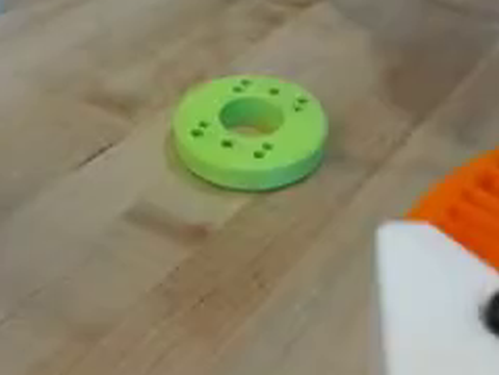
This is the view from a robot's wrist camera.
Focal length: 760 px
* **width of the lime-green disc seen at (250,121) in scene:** 8.5 centimetres
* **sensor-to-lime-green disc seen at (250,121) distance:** 45.4 centimetres
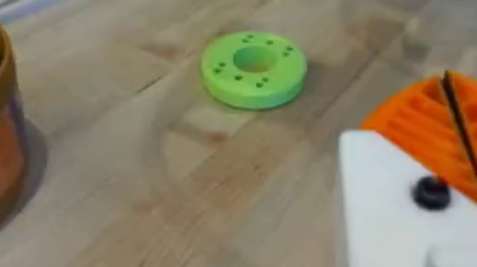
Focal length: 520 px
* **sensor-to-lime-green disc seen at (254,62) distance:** 45.4 centimetres
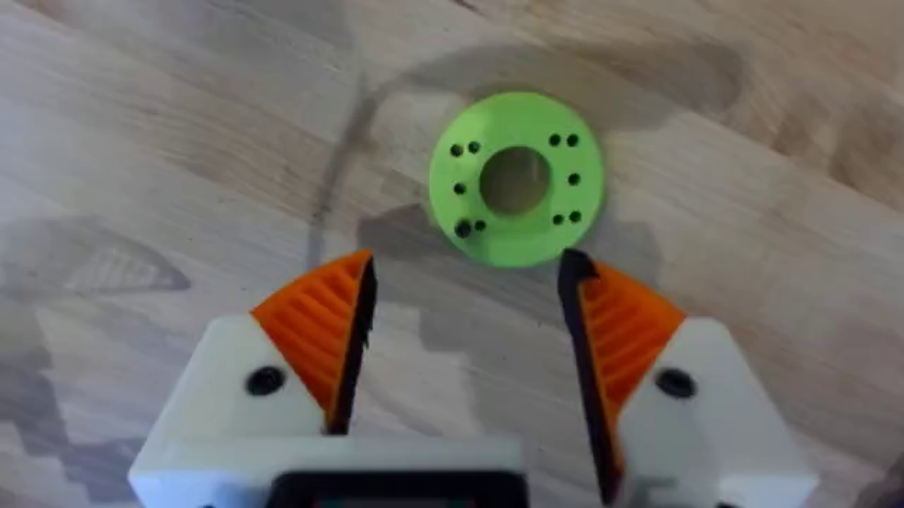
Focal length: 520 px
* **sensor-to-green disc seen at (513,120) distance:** 25.0 centimetres
